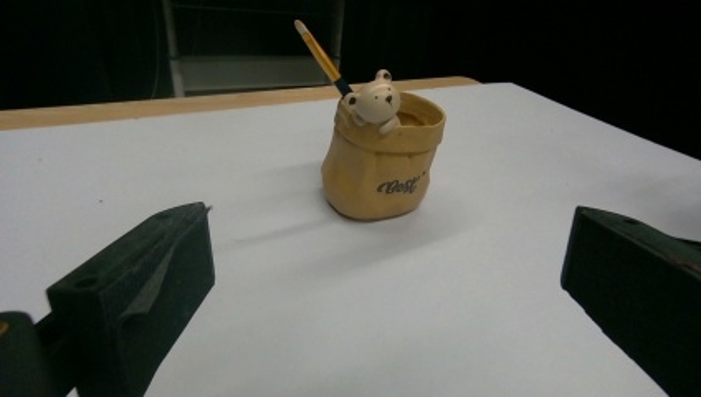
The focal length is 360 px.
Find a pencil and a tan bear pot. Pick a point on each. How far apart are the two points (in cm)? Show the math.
Pencil: at (324, 62), depth ≈ 23.5 cm
Tan bear pot: at (376, 167), depth ≈ 24.0 cm
Difference in the image plane ≈ 7.7 cm
Depth difference = 24.0 - 23.5 = 0.5 cm
Straight-line distance = √(difference in the image plane² + depth difference²) = √(7.7² + 0.5²) = 7.7 cm
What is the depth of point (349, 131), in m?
0.237
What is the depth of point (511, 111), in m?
0.516
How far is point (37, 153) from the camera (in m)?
0.288
